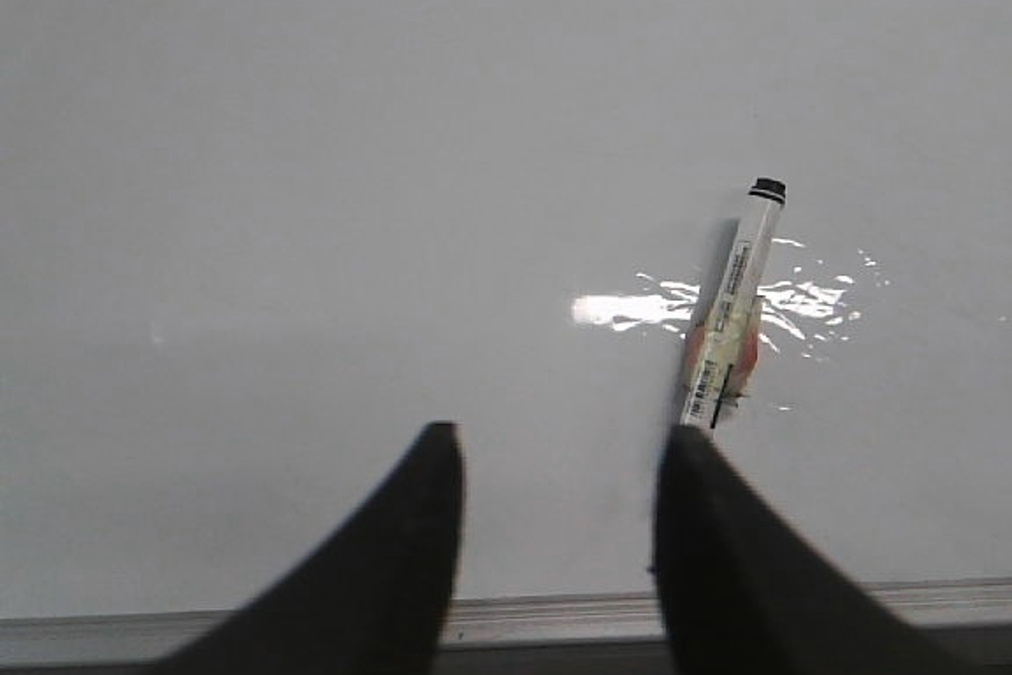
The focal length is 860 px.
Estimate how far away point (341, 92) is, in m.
0.388
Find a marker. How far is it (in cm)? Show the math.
Pixel: (737, 301)
Edges: (715, 298), (757, 311)
Apparent span = √((757 - 715)² + (311 - 298)²) = 44 px
Real span ≈ 1.9 cm
Depth = focal length · real span / apparent span = 860 · 1.9 / 44 = 37.1 cm
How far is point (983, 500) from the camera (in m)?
0.384
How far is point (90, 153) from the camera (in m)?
0.379
